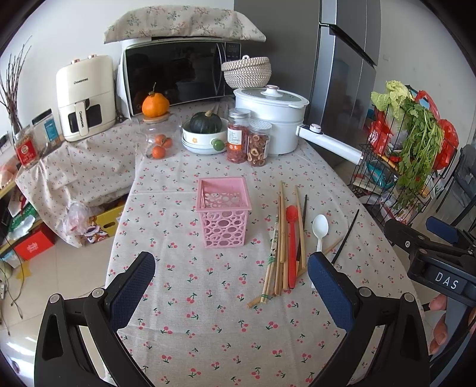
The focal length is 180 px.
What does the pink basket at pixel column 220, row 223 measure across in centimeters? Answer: 7.0 cm
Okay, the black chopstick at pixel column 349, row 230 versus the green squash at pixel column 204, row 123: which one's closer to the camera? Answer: the black chopstick
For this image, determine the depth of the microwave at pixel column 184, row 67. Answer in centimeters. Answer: 50.3 cm
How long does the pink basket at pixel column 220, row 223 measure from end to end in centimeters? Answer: 11.9 cm
